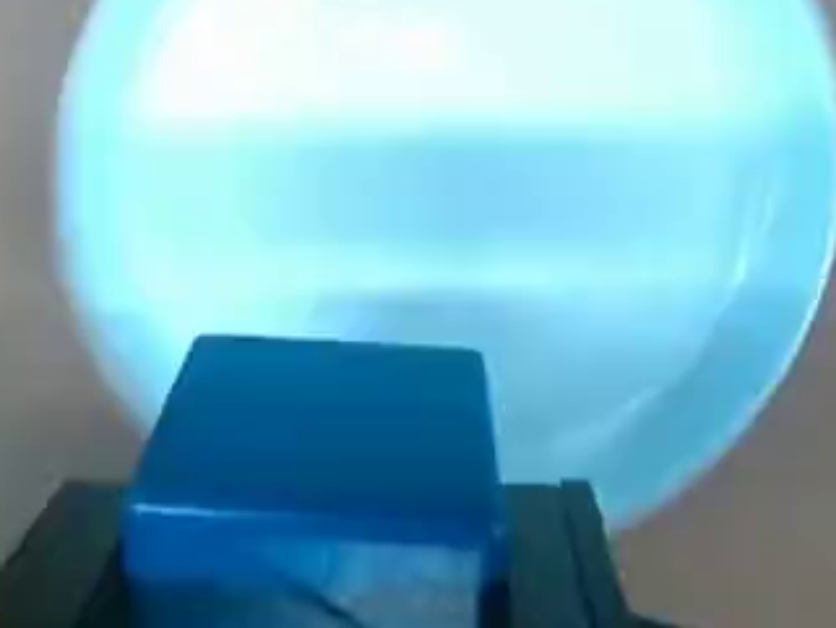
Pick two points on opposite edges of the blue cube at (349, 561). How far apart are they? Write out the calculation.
Physical size ~ 4.3 cm
Opposite edges: (123, 538), (493, 577)
Apparent size = sqrt((493 - 123)**2 + (577 - 538)**2) = 372 px
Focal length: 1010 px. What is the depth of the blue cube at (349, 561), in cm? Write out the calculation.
Distance = focal length * physical size / apparent size = 1010 * 4.3 / 372 = 11.7 cm
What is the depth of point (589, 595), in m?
0.113
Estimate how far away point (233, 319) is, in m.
0.253
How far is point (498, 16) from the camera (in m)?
0.251
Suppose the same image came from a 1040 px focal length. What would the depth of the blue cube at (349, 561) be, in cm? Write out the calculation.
Distance = focal length * physical size / apparent size = 1040 * 4.3 / 372 = 12.0 cm
